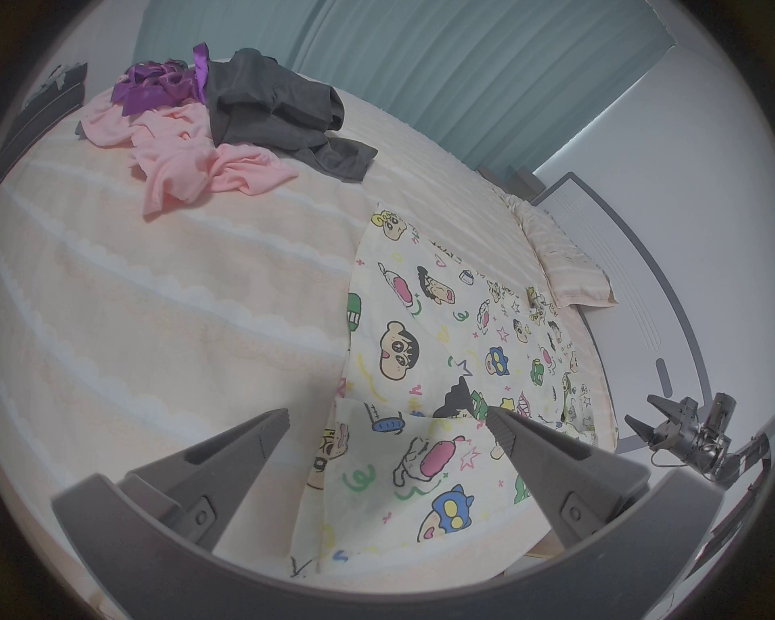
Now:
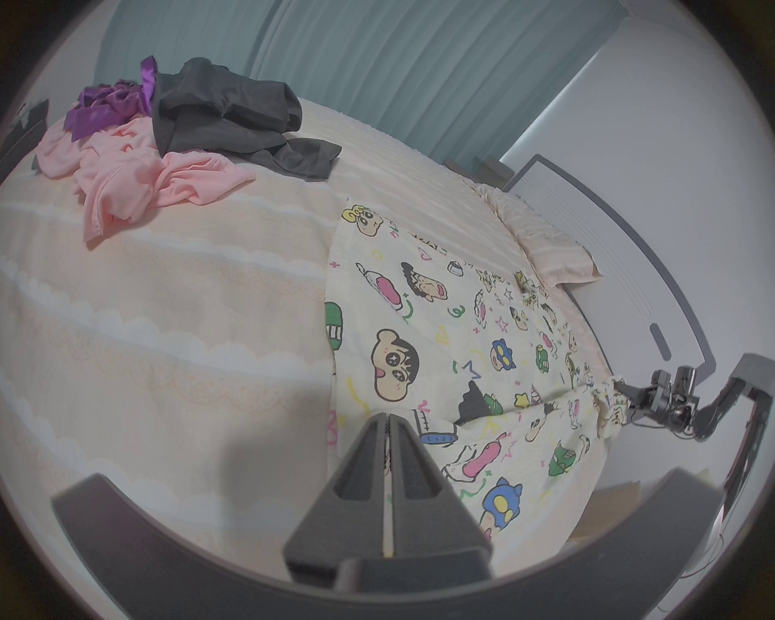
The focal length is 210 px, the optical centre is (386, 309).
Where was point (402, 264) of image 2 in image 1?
[418, 268]
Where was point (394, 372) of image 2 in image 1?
[397, 357]
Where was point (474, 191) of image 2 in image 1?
[502, 202]
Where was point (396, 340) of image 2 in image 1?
[402, 332]
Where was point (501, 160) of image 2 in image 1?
[535, 173]
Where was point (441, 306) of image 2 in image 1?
[447, 309]
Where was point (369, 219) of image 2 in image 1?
[395, 225]
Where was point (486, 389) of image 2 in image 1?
[475, 387]
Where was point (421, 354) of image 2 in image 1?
[422, 346]
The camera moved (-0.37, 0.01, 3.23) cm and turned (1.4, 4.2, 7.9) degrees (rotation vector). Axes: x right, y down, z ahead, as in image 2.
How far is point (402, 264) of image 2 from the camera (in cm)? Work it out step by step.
In image 1: (418, 268)
Lens distortion: small
With the camera's turn undone = (418, 268) rotated by (-1.4, -4.2, -7.9) degrees = (397, 271)
Disparity in y = 271 - 264 = 7 px, too small to triangulate
Estimated depth: about 21.8 cm
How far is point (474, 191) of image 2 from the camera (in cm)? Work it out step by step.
In image 1: (502, 202)
Lens distortion: too large to triangulate
Estimated depth: about 91.9 cm
